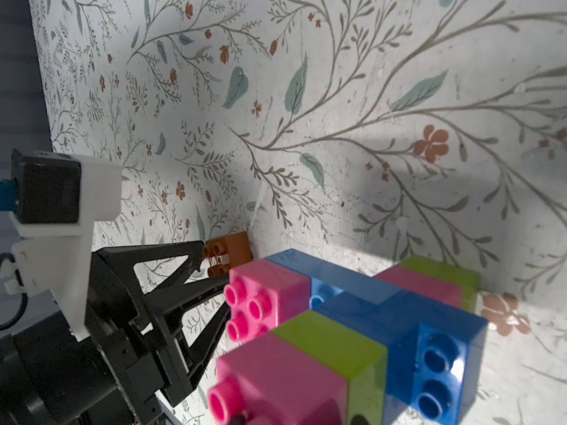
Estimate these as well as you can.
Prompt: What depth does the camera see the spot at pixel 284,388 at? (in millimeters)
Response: I'd estimate 88 millimeters.

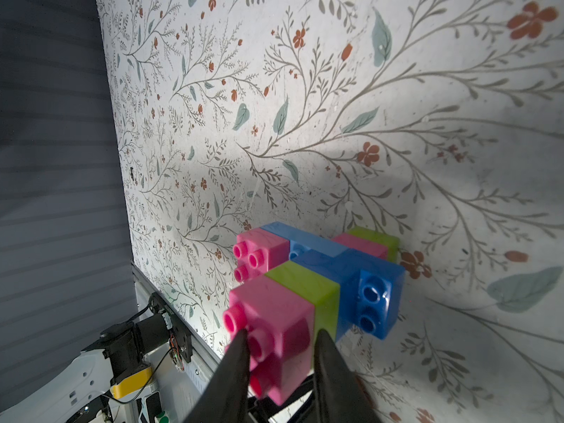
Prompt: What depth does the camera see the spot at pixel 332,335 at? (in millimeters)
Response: I'd estimate 108 millimeters.

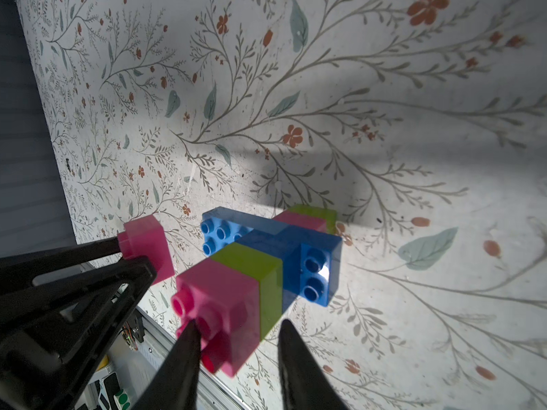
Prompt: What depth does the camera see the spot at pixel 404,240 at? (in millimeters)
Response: I'd estimate 156 millimeters.

